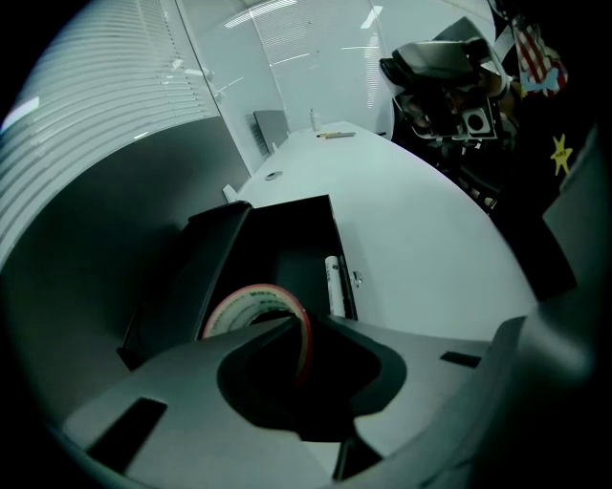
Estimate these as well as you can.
Looking at this photo, what's the depth of the box at pixel column 286, row 250?
1. 21.9 cm
2. 12.2 cm
Answer: 1.
Is the spot at column 235, row 217 more than 30 cm from where the picture was taken?
1. Yes
2. No
Answer: 2.
How far off is the box at pixel column 286, row 250 from the spot at column 235, row 217?
1. 8.9 cm
2. 12.4 cm
Answer: 1.
Which one is more distant from the lens: the spot at column 382, row 120 or the tape roll at pixel column 251, row 307?
1. the tape roll at pixel column 251, row 307
2. the spot at column 382, row 120
Answer: 2.
Tell me the distance from the viewpoint to the spot at column 416, row 274.
1. 14.2 cm
2. 53.6 cm
3. 27.6 cm
4. 7.3 cm
Answer: 1.
closer to camera: the spot at column 313, row 160 or the spot at column 380, row 290?
1. the spot at column 313, row 160
2. the spot at column 380, row 290
Answer: 2.
Depth to the spot at column 260, row 316, please.
1. 23.4 cm
2. 12.8 cm
Answer: 2.
From the camera's point of view, is the spot at column 191, row 308 more than 7 cm away?
1. No
2. Yes
Answer: 2.
